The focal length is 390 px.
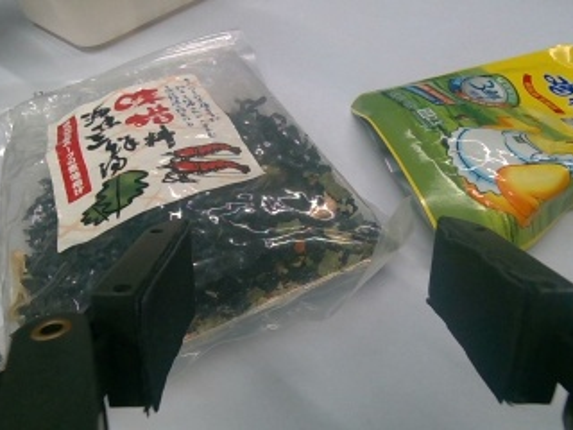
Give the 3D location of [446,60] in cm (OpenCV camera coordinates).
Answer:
(12.0, -11.6, 29.3)

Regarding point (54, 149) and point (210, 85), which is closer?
point (54, 149)

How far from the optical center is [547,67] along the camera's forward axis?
9.98 inches

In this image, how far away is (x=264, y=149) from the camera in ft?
0.666

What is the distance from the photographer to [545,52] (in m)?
0.262

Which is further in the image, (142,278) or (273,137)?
(273,137)

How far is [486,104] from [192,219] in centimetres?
17.8

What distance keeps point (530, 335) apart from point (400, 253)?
0.118m

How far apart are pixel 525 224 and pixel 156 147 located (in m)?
0.177

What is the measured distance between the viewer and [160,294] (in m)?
0.074

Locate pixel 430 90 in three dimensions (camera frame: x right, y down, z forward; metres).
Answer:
(0.086, -0.074, 0.232)

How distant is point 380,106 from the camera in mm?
230

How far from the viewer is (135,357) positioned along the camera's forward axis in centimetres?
6.7

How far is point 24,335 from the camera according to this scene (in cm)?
6.1

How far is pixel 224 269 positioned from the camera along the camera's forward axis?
157 millimetres

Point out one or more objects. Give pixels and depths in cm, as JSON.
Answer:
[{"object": "yellow-green spouted pouch", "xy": [529, 135], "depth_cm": 19.2}]

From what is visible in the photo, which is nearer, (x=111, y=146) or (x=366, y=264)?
(x=366, y=264)

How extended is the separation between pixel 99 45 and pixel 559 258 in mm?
381
